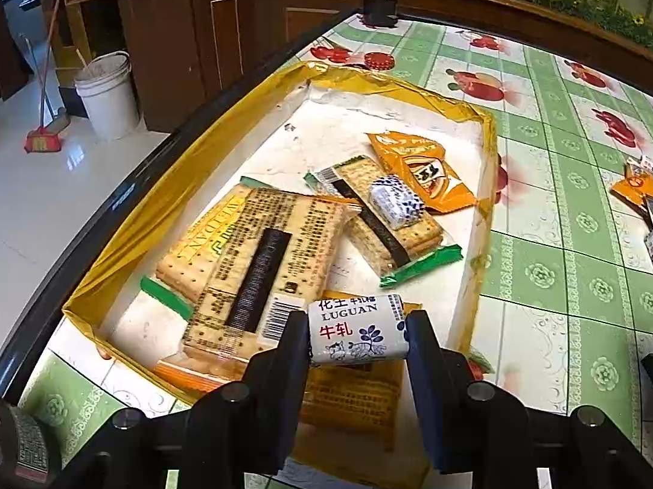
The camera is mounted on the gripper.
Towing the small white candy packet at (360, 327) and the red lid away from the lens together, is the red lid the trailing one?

no

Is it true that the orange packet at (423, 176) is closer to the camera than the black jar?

yes

